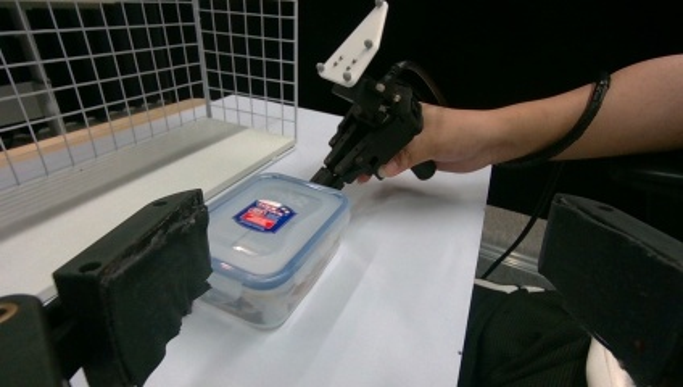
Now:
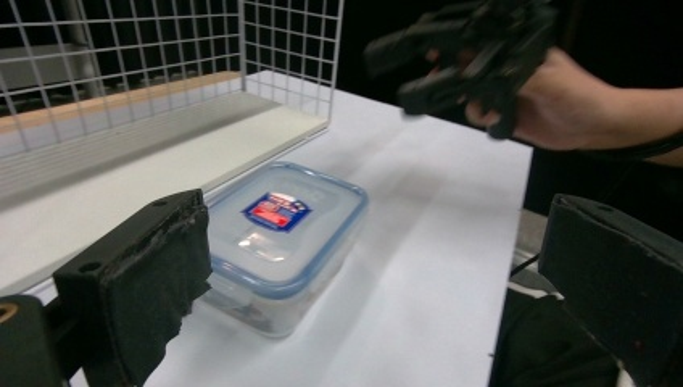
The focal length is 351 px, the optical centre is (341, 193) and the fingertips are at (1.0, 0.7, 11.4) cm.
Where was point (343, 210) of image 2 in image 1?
[326, 212]
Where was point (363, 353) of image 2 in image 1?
[348, 343]
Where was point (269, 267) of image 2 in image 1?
[257, 262]
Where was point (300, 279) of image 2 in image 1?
[284, 271]
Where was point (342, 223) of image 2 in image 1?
[324, 223]
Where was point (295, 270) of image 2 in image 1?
[280, 264]
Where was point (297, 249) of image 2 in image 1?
[282, 246]
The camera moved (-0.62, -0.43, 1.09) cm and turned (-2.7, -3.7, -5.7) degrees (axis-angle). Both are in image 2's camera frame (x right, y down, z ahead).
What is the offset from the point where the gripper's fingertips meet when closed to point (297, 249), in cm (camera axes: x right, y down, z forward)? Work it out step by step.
Same point in image 1: (282, 246)
Lens distortion: too large to triangulate
Depth ~ 20.3 cm
Right of the camera = (x - centre x) * depth / focal length = (297 - 341) * 20.3 / 351 = -2.5 cm
Down from the camera = (y - centre y) * depth / focal length = (249 - 193) * 20.3 / 351 = 3.2 cm
Offset = (right, down, depth) - fingertips = (-2.5, 3.2, 20.3) - (1.0, 0.7, 11.4) = (-3.5, 2.5, 8.9) cm
If I closed now, would that point be between the fingertips? no
